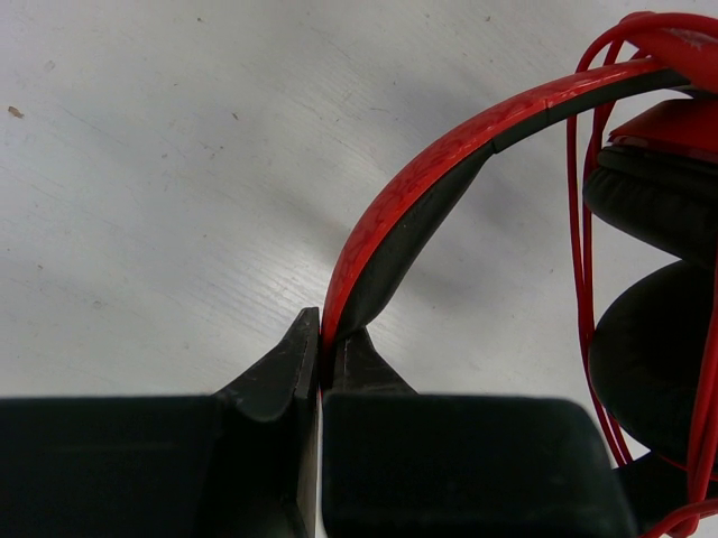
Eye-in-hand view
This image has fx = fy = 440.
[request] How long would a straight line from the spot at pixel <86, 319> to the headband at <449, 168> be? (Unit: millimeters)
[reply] Close to 233 mm.
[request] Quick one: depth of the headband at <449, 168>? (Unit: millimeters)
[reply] It's 108 mm away.
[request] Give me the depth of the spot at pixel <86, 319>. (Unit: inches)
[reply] The spot at pixel <86, 319> sits about 10 in away.
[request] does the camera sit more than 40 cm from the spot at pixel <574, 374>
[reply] no
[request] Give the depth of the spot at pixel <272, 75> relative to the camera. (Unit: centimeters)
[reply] Estimated at 23 cm.
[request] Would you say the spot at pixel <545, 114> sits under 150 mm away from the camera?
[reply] yes
